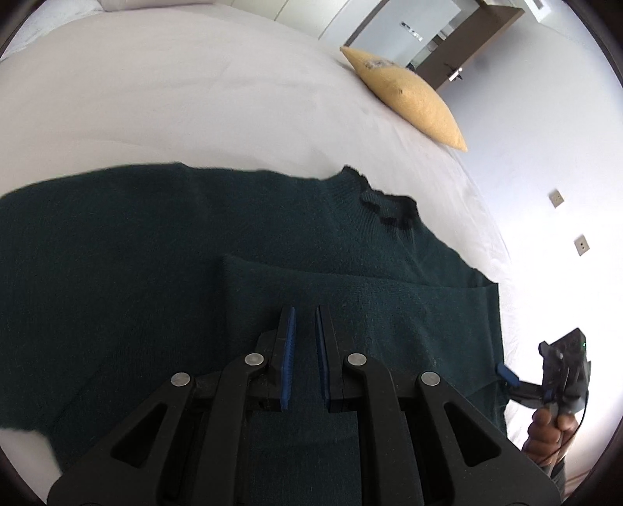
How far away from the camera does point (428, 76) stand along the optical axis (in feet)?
5.198

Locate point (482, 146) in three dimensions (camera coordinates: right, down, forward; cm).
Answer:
(133.1, -80.6, 129.2)

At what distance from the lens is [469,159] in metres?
1.398

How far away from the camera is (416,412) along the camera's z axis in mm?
61

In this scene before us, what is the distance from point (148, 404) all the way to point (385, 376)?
81mm

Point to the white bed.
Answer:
[175, 97]

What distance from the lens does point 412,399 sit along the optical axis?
0.217 ft

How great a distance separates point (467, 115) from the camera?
1366 millimetres

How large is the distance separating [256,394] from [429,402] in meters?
0.057

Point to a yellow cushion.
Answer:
(409, 97)

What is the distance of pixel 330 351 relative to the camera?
0.296ft

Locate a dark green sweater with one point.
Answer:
[116,253]

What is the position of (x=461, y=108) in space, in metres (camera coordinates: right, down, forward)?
(1.312, -1.218, 1.406)

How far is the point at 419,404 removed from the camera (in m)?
0.061

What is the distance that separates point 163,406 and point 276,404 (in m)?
0.039

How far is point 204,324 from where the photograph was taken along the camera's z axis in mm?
124
